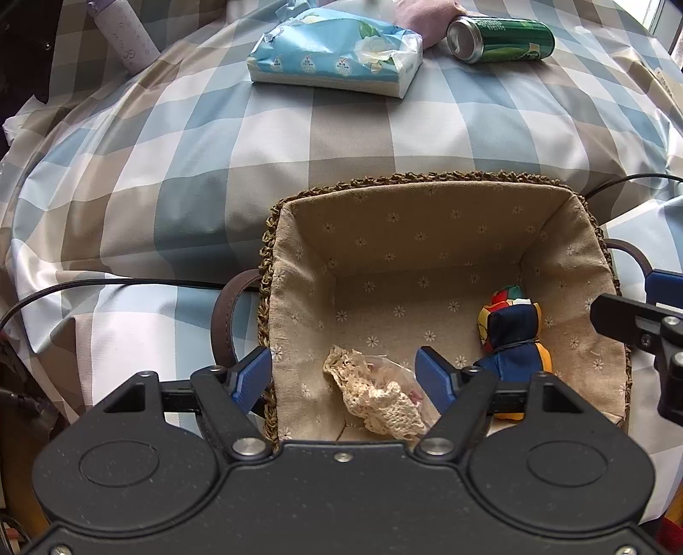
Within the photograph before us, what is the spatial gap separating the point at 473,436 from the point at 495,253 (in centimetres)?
21.9

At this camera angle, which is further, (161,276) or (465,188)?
(161,276)

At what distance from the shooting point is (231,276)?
0.23 m

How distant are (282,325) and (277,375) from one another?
30mm

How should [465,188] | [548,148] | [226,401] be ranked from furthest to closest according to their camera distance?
[548,148]
[465,188]
[226,401]

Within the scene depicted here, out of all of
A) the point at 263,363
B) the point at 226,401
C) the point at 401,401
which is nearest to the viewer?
the point at 226,401

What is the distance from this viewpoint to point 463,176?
0.634ft

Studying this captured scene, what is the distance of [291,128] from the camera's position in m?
0.23

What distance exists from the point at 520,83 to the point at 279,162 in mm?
257

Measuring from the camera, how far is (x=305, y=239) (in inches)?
8.39

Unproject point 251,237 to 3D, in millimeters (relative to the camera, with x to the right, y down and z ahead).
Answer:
(-66, -30, 221)

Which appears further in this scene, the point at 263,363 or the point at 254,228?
the point at 254,228

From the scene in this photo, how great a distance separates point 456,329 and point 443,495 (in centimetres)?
21.4

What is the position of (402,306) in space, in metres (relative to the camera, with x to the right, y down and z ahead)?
(0.048, 0.023, 0.255)

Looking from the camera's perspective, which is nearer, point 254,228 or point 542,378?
point 542,378

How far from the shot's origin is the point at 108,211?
222mm

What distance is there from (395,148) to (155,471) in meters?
0.23

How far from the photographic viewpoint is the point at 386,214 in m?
0.21

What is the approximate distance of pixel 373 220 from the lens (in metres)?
0.21

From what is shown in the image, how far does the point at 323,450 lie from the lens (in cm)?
5.7

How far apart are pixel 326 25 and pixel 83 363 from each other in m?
0.32

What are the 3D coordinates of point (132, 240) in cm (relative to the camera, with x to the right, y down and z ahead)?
(-17.2, -3.0, 21.6)

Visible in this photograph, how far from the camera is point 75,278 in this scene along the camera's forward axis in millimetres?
197
